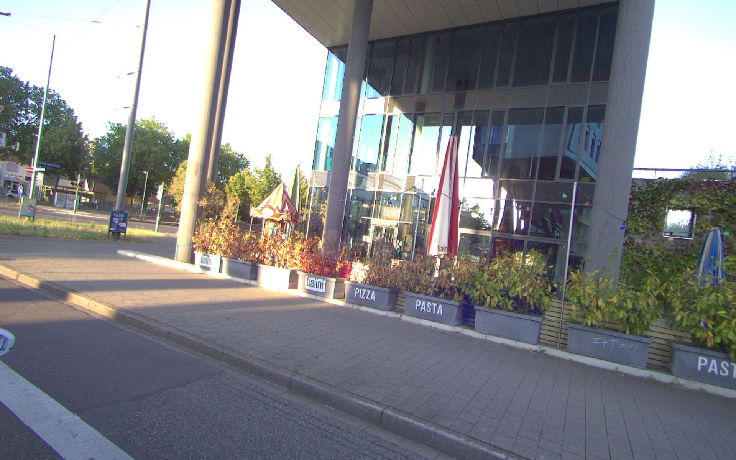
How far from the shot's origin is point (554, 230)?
1365 centimetres

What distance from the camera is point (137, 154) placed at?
5637 centimetres

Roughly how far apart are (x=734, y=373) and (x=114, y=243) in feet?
61.4

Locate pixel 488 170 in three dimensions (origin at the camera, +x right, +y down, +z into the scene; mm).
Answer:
(4722, -2689, 15011)

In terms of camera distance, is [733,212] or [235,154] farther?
[235,154]

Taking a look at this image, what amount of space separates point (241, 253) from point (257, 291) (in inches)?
55.7

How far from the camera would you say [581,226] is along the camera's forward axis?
13.2 metres

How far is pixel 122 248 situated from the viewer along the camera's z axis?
14.3 metres

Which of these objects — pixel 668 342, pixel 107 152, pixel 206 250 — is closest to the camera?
pixel 668 342

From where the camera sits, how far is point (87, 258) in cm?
1005

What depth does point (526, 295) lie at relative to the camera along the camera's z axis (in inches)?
231

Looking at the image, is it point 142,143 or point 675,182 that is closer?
point 675,182

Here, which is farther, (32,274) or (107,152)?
(107,152)

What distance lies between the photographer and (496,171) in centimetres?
1492

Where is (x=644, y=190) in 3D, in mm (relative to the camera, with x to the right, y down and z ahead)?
(11978, -2074, 16474)

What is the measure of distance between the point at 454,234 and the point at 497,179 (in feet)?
17.7

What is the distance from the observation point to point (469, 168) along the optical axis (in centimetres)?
1549

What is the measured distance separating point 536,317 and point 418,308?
1.97 meters

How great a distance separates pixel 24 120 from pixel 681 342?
76.9m

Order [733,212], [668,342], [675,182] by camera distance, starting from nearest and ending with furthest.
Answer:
[668,342]
[733,212]
[675,182]

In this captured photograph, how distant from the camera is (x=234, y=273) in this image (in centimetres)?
921

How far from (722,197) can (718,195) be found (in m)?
0.13

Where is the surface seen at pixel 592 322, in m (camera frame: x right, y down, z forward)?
(3.14, 1.12, 5.34)
